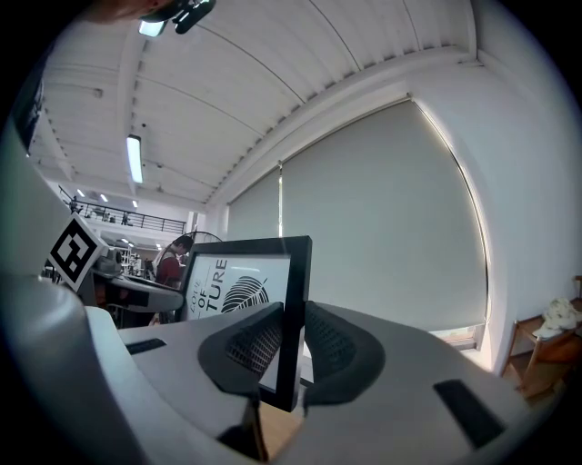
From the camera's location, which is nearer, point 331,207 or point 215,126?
point 331,207

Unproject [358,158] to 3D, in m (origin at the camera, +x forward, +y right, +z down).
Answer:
(1.294, 0.714, -0.795)

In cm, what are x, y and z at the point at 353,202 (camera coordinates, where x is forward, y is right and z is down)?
(128.9, 60.6, -29.2)

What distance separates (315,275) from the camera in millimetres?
1454

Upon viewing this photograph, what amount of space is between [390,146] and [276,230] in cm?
172.1

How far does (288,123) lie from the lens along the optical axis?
166.3 cm

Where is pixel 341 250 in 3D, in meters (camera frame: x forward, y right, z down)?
(1.303, 0.483, 0.177)

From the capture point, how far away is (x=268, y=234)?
2.10m

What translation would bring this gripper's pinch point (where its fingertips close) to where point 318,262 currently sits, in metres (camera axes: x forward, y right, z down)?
(1.343, 0.292, 0.279)

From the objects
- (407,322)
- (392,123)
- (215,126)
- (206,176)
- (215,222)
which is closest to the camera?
(407,322)

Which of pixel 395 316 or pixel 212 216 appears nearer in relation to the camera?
pixel 395 316

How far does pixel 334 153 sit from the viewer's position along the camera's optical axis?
150.9 centimetres

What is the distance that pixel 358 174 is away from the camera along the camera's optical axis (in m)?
1.28

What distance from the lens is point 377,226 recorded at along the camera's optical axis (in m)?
1.11

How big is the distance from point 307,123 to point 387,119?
3.314 ft

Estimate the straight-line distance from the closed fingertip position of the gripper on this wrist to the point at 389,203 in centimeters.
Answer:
132.3

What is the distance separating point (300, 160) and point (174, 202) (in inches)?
152.10

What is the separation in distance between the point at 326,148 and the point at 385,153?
74.0 centimetres

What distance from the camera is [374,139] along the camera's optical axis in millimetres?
1187

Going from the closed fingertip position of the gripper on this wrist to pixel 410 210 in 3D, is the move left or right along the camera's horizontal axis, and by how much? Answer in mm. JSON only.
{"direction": "right", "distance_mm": 992}

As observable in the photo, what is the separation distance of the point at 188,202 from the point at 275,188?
3248 millimetres

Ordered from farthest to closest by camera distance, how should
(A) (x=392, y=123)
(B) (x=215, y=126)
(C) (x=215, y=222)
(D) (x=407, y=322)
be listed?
1. (C) (x=215, y=222)
2. (B) (x=215, y=126)
3. (A) (x=392, y=123)
4. (D) (x=407, y=322)

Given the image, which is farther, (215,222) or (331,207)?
(215,222)

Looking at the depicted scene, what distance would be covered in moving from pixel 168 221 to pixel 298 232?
8.90m

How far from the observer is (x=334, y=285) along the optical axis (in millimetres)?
1294

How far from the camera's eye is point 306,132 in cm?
164.0

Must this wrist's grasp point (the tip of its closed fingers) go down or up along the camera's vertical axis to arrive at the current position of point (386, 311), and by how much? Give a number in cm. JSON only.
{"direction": "down", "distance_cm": 61.3}
